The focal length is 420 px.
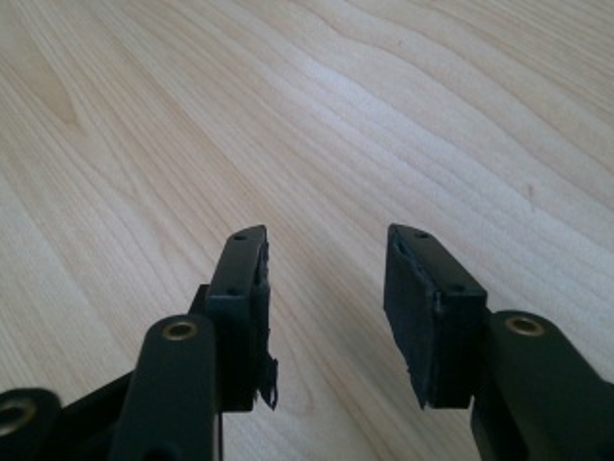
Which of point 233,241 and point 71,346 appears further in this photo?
point 71,346

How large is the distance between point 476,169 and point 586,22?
0.073 m

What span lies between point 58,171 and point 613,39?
0.222 metres

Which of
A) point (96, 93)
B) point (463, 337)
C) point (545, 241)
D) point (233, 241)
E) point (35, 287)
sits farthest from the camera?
point (96, 93)

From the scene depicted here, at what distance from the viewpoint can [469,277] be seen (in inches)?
2.93

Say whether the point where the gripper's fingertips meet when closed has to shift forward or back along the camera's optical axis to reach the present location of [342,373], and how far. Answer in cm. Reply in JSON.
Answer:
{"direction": "forward", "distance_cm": 2.0}

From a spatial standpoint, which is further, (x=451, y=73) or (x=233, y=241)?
(x=451, y=73)

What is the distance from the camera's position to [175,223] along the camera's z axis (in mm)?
157

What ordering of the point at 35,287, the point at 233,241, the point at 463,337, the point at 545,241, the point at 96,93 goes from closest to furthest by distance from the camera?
the point at 463,337, the point at 233,241, the point at 545,241, the point at 35,287, the point at 96,93

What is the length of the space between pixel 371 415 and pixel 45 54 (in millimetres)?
214

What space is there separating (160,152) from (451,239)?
11.7cm

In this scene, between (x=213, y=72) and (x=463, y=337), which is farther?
(x=213, y=72)

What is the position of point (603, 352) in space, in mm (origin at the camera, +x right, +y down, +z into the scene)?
(87, 36, 125)

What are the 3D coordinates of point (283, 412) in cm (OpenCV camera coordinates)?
(-0.8, 5.8, 13.2)

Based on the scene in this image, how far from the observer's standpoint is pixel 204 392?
54 mm

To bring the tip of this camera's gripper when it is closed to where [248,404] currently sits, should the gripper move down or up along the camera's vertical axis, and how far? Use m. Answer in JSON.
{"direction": "down", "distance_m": 0.025}

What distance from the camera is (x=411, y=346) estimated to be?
0.272ft

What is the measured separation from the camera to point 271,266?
0.482 ft

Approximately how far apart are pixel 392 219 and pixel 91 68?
6.03 inches

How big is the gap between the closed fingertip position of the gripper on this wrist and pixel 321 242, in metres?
0.034

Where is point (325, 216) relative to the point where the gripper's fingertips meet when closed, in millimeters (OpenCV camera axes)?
(1, -12, 37)

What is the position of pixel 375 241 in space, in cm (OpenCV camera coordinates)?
(2.3, 0.4, 14.5)

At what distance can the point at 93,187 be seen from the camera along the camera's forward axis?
168 mm

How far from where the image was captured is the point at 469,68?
6.27 inches

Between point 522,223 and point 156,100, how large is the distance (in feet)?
0.493

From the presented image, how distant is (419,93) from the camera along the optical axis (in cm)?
15.9

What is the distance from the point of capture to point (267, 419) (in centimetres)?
13.2
